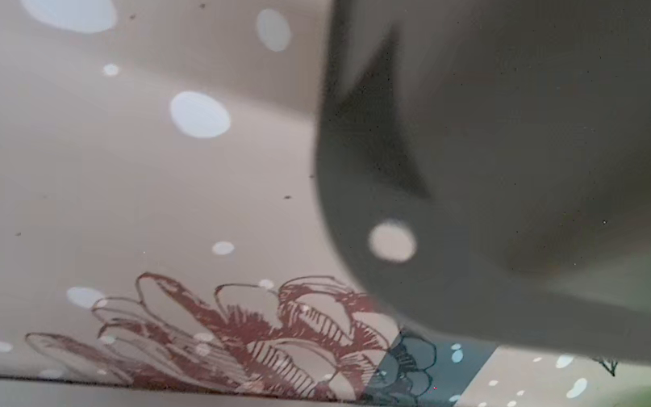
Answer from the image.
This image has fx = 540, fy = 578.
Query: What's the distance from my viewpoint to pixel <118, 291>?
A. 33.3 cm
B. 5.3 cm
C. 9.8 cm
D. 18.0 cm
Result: A
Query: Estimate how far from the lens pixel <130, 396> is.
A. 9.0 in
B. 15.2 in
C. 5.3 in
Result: B
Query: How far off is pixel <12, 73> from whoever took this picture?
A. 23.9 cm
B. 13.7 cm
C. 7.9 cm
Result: A
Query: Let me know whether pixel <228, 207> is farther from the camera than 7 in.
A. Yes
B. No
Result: A
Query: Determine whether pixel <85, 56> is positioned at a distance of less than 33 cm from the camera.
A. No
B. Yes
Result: B
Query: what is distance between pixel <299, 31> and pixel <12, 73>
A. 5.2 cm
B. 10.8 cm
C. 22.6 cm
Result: B
